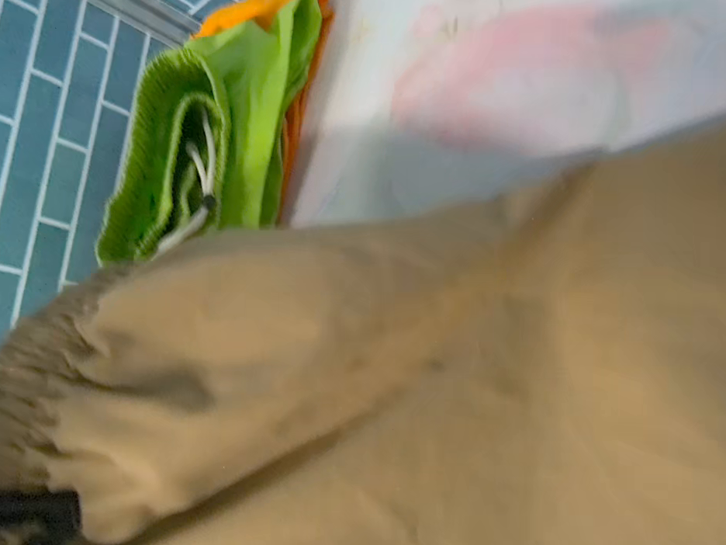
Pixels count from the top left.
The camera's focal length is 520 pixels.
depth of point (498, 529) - 21.5 cm.
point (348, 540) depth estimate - 21.8 cm.
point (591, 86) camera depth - 27.0 cm.
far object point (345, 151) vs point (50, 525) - Point (345, 151).
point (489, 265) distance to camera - 23.3 cm.
